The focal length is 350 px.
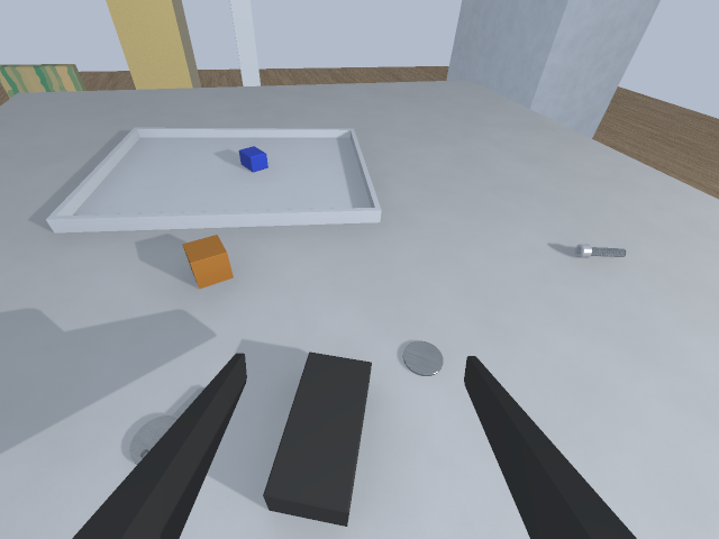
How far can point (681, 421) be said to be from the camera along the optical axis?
203mm

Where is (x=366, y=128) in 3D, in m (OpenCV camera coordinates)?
(0.011, -0.219, 0.537)

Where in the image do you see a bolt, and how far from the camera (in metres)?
(598, 252), 0.311 metres

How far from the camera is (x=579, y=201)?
0.397 m

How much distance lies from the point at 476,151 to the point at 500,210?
0.161 m

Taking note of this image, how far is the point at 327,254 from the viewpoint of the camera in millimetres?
301

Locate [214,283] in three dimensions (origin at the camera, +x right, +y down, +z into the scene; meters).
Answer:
(-0.112, 0.011, 0.266)

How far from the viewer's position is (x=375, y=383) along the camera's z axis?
211 millimetres

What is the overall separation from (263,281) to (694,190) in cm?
53.3

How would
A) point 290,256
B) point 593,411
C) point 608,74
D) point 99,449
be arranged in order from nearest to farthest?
point 99,449 → point 593,411 → point 290,256 → point 608,74

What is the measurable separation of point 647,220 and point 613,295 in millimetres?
157

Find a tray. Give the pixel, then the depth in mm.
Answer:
(223, 182), 380 mm

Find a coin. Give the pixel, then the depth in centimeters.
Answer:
(422, 358), 22.4 centimeters

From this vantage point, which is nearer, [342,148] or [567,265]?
[567,265]

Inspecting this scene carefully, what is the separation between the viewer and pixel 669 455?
7.40 inches

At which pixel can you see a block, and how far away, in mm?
[321,441], 161 mm

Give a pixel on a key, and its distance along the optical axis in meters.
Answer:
(156, 430), 0.180 meters

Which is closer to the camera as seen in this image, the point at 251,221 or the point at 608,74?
the point at 251,221

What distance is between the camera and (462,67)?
7.512 ft

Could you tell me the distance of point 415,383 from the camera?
212 millimetres

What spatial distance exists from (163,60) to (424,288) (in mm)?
1901

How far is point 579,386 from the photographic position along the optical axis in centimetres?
21.7
